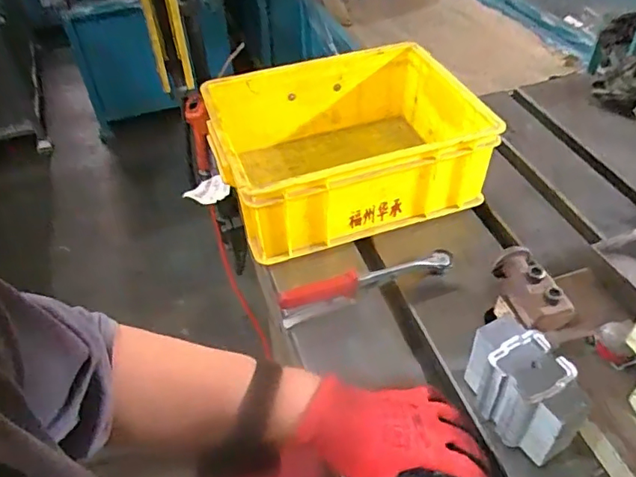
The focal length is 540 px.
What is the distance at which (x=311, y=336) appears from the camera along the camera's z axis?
60.9 centimetres

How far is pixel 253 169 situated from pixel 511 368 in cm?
54.9

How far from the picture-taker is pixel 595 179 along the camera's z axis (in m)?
0.82

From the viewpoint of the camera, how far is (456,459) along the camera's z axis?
42.4cm

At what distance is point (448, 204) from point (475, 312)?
0.17 meters

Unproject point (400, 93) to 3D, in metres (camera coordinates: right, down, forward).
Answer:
(0.133, -0.235, 0.865)

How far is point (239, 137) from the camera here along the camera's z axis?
86.2 cm

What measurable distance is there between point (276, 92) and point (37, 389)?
605mm

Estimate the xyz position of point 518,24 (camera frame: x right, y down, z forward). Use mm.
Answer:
(871, -929, 2323)

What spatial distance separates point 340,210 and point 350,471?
12.84 inches

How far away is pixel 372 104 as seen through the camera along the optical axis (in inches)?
34.21

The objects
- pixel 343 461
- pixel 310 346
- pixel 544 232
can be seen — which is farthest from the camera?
pixel 544 232

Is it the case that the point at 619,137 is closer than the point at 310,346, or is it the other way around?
the point at 310,346

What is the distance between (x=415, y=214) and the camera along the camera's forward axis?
716 millimetres

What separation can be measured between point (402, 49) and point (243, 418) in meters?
0.62

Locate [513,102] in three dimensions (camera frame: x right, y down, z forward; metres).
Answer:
(0.327, -0.227, 0.895)

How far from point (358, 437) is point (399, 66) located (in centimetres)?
61.5

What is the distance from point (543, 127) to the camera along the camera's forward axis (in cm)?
86.7

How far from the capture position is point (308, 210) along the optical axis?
25.27 inches

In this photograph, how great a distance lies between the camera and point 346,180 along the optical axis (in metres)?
0.63

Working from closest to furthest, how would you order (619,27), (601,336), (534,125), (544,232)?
1. (601,336)
2. (544,232)
3. (534,125)
4. (619,27)

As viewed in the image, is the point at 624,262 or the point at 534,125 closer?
the point at 624,262

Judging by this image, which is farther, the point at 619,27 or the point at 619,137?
the point at 619,27
